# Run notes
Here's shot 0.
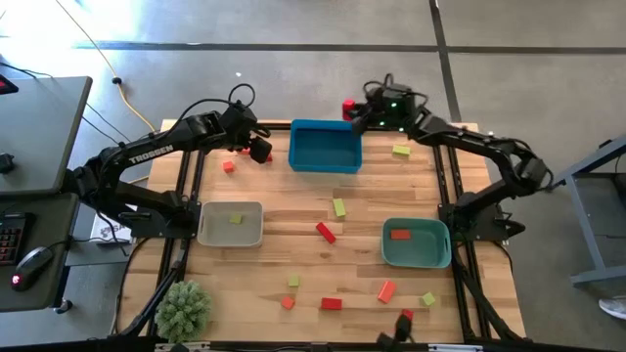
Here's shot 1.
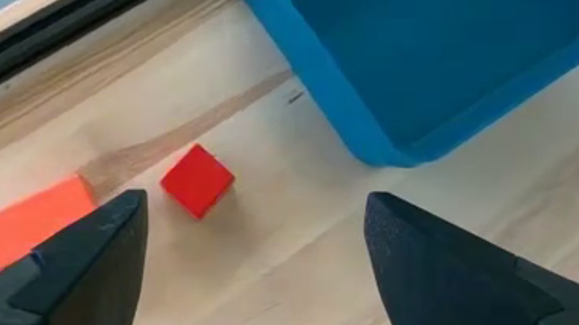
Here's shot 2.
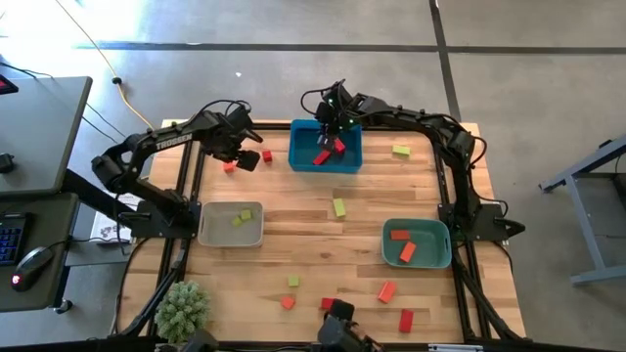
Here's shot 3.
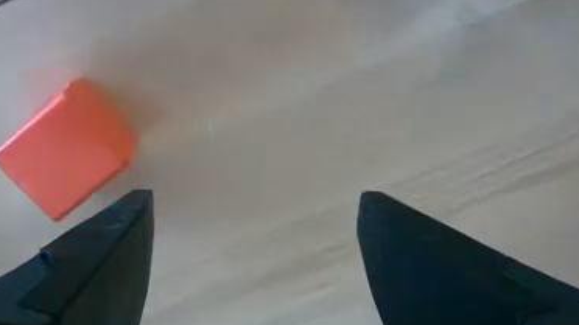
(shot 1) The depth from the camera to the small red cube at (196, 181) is 26.8 cm.
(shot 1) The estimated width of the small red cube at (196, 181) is 3.1 cm.
